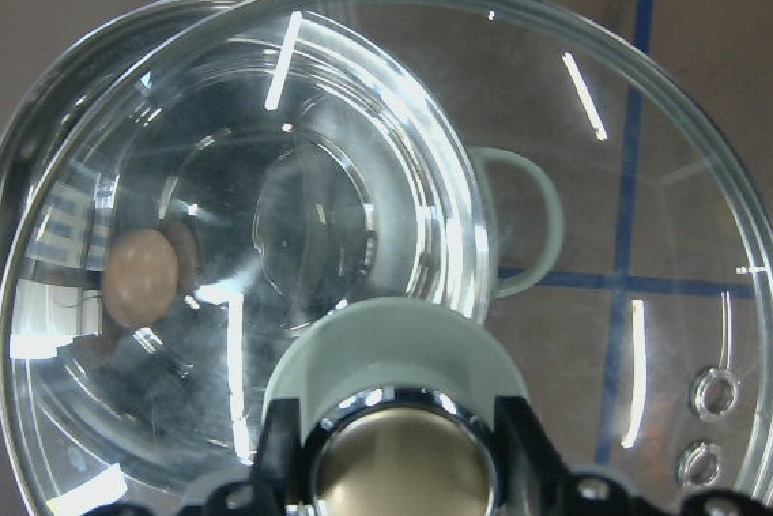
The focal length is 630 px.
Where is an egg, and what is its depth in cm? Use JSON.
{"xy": [142, 271], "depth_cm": 26.4}
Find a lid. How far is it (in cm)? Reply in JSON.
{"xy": [202, 260], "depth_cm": 28.9}
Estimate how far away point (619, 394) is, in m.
0.422
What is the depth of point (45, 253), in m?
0.217
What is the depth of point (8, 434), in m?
0.199
